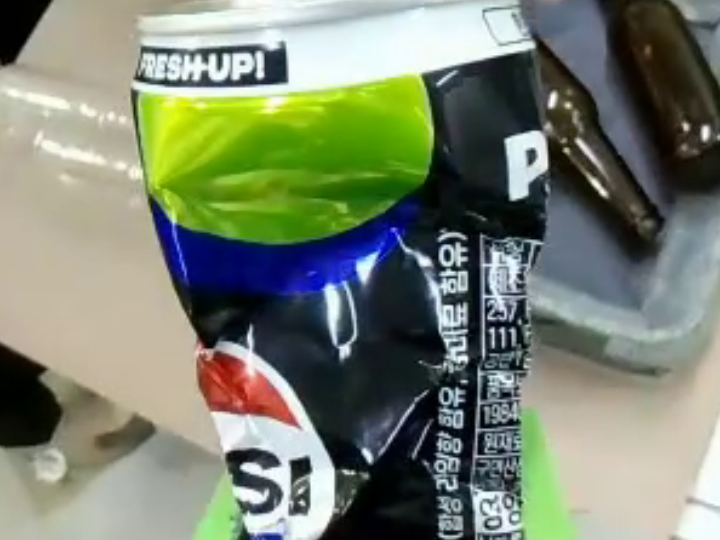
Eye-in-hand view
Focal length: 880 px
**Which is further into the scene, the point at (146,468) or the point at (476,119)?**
the point at (146,468)

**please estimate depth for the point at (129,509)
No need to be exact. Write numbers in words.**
one hundred thirty-five centimetres

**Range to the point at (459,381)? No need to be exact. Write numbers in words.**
eleven centimetres

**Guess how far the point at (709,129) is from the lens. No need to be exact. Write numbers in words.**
forty-seven centimetres

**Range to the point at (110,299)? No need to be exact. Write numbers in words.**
fifty-nine centimetres

